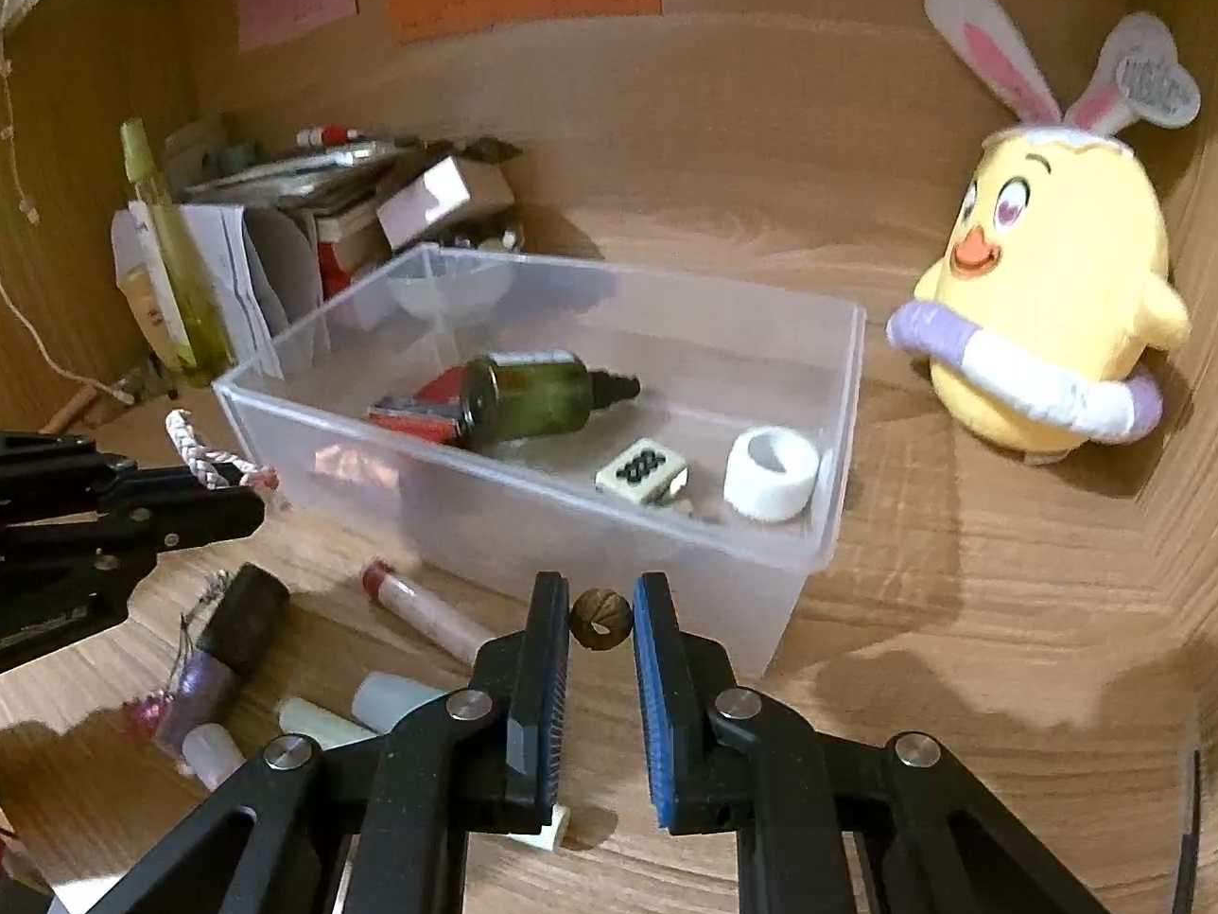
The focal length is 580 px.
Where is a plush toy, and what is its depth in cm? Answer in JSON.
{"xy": [1047, 296], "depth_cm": 19.3}
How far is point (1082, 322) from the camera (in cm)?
18.3
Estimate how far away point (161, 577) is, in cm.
23.7
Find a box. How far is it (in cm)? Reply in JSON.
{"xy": [722, 356], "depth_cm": 29.2}
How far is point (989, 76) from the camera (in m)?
0.23
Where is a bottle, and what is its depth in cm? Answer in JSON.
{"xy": [511, 395], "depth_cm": 25.4}
